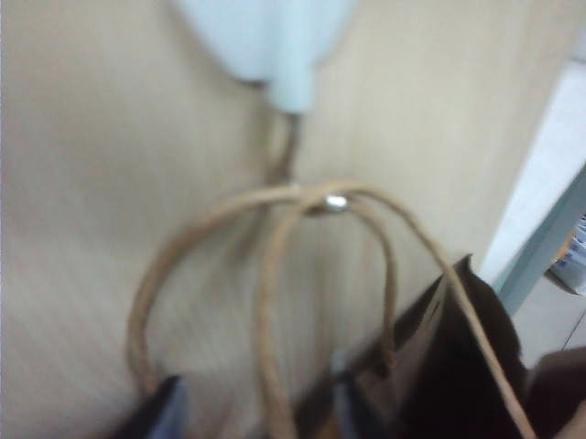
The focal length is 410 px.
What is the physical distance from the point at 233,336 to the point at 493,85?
0.316 feet

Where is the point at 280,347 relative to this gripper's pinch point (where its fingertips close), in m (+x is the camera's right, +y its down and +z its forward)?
(0.003, 0.000, 0.029)

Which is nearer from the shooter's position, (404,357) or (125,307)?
(125,307)

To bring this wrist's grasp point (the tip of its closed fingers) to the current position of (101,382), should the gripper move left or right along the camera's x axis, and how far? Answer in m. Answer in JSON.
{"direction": "left", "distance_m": 0.029}

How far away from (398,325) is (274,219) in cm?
11.7

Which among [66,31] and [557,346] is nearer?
[66,31]

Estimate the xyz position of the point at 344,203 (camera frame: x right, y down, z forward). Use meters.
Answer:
(0.011, -0.004, 0.102)

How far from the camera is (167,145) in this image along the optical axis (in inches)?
2.42

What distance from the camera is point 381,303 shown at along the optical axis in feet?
0.535

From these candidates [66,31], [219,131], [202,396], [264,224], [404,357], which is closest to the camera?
[66,31]

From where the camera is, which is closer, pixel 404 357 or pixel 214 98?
pixel 214 98

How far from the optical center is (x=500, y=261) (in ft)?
1.151

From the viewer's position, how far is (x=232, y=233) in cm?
8.1

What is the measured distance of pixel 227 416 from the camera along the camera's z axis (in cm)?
12.1

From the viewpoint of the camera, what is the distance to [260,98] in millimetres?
67

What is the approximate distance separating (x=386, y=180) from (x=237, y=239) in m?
0.046

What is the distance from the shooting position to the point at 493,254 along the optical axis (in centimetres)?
35.5

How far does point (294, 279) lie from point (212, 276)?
2.9 cm

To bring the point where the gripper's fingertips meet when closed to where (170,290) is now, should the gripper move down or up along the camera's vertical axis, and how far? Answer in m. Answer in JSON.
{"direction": "up", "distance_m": 0.025}

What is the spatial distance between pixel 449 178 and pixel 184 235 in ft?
0.302

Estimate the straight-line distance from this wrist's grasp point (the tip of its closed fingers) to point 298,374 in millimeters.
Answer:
50

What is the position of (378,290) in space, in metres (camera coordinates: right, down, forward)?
(0.029, 0.026, 0.154)

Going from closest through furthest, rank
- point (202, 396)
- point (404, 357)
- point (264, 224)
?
point (264, 224), point (202, 396), point (404, 357)

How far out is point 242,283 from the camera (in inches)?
3.66

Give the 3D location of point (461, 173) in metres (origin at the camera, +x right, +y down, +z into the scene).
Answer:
(0.052, -0.015, 0.136)

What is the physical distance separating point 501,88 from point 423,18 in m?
0.050

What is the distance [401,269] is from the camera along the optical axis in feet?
0.517
